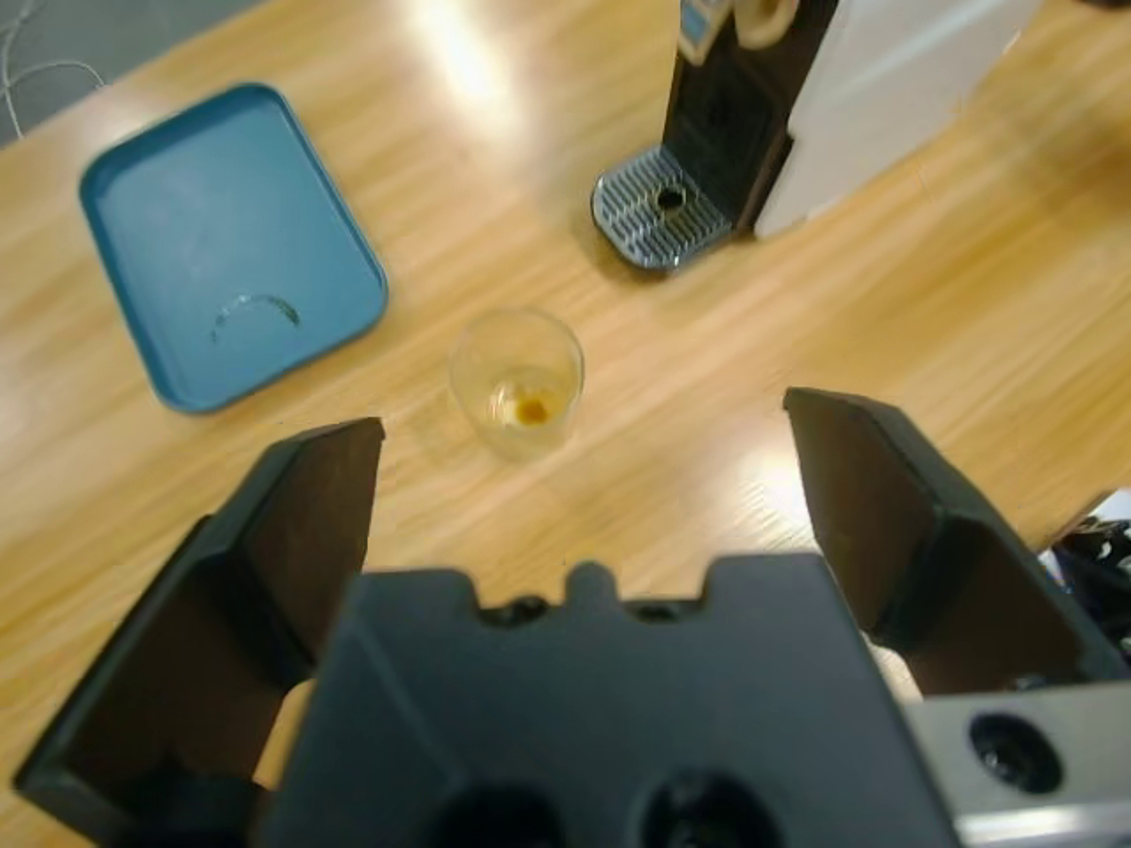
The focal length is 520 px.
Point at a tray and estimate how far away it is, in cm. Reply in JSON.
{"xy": [244, 272], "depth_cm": 37.4}
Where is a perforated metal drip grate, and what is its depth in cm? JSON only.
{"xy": [654, 212], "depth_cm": 35.8}
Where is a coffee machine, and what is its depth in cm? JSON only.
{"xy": [799, 96], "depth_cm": 24.9}
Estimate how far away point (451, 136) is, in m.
0.40
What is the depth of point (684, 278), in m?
0.37
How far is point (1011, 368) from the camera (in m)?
0.36
